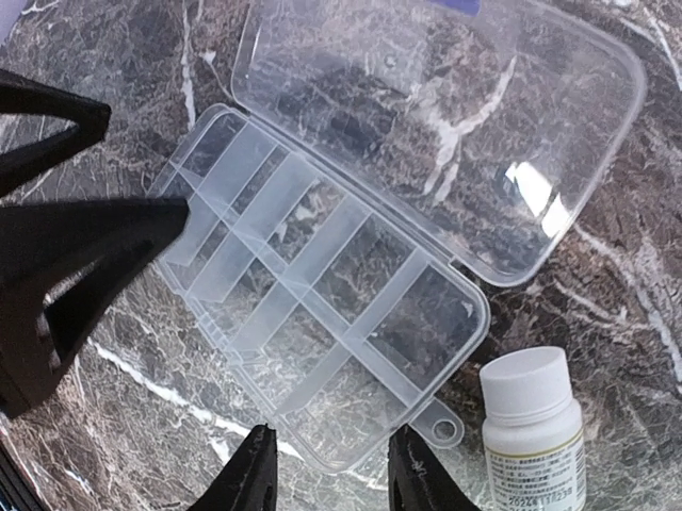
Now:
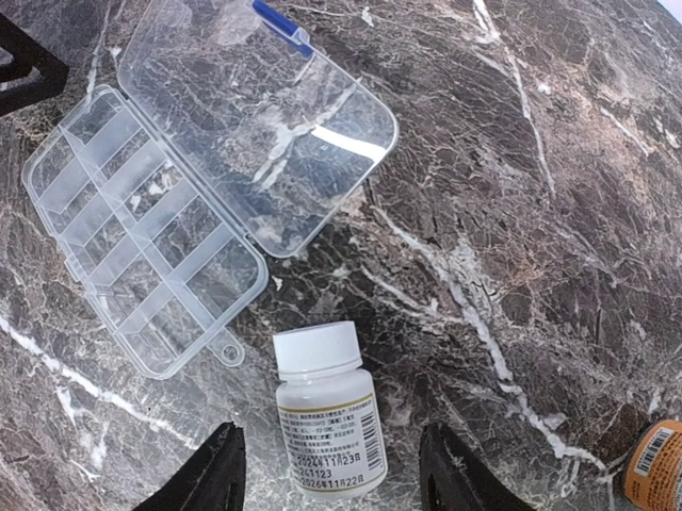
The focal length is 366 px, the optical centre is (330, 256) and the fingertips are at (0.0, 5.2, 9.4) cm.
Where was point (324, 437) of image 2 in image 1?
[542, 479]
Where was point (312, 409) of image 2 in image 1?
[533, 453]
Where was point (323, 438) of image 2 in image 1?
[541, 479]
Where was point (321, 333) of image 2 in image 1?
[540, 374]
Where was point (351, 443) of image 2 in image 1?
[566, 479]
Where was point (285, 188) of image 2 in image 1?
[462, 199]
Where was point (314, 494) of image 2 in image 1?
out of view
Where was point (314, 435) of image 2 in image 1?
[532, 478]
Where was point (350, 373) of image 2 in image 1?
[566, 410]
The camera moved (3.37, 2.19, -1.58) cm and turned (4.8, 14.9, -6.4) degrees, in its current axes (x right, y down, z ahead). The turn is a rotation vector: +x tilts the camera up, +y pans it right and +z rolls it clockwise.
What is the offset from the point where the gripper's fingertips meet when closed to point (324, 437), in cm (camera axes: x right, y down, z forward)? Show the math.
In image 1: (542, 479)
Lens distortion: too large to triangulate
Depth by eye ≈ 10.3 cm
Right of the camera ≈ -0.2 cm
Down from the camera ≈ 5.6 cm
From the fingertips = (right, down, depth) − fingertips = (-0.2, 5.6, 10.3) − (0.0, 5.2, 9.4) = (-0.2, 0.4, 0.9) cm
Is that point where the fingertips would close? maybe
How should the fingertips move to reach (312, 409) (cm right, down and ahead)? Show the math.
In image 1: (533, 453)
Lens distortion: too large to triangulate
Depth by eye ≈ 10.5 cm
Right of the camera ≈ -0.6 cm
Down from the camera ≈ 4.7 cm
From the fingertips = (right, down, depth) − fingertips = (-0.6, 4.7, 10.5) − (0.0, 5.2, 9.4) = (-0.6, -0.5, 1.1) cm
Is that point where the fingertips would close? maybe
